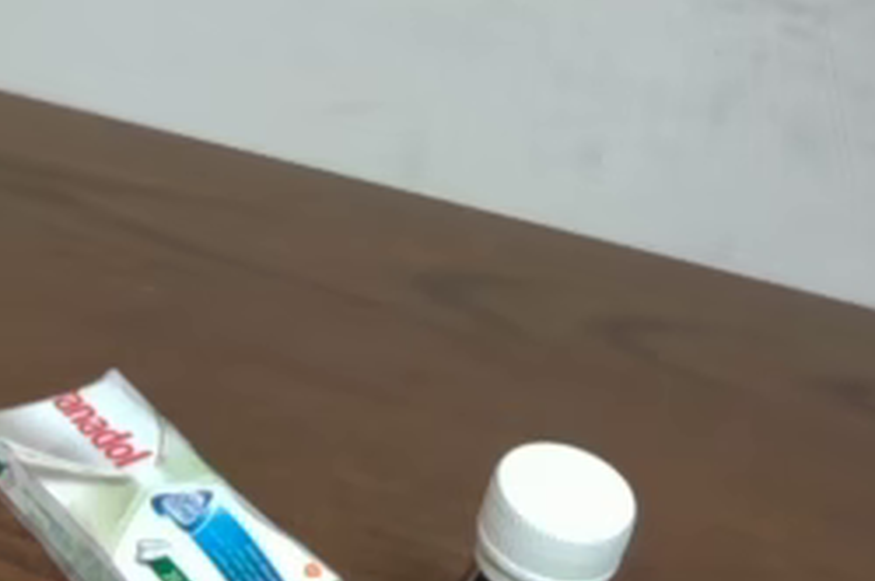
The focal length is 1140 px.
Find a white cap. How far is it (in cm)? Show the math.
Pixel: (561, 498)
Opposite edges: (484, 503), (623, 550)
Span in pixels = √((623 − 484)² + (550 − 503)²) = 147 px
Physical span ≈ 2.8 cm
Depth = focal length × physical span / span in pixels = 1140 × 2.8 / 147 = 21.7 cm
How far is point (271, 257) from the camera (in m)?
0.524
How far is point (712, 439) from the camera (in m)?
0.466
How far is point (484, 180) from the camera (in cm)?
60.5
